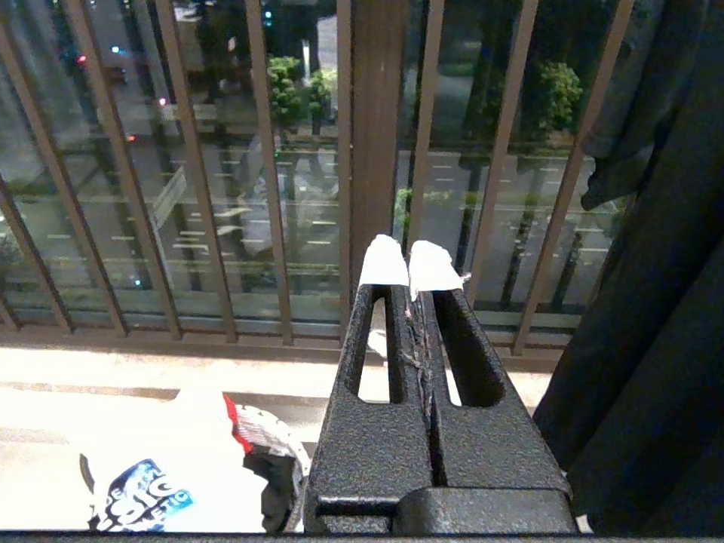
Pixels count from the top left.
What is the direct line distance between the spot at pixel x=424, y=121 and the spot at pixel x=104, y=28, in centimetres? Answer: roughly 50cm
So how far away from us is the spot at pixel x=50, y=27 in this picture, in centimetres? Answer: roughly 72cm
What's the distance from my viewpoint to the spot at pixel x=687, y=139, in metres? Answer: roughly 0.39m
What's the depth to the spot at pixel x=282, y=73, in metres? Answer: roughly 0.75m
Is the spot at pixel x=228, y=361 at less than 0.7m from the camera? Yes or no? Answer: no
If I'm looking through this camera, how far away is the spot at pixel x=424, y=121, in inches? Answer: roughly 31in
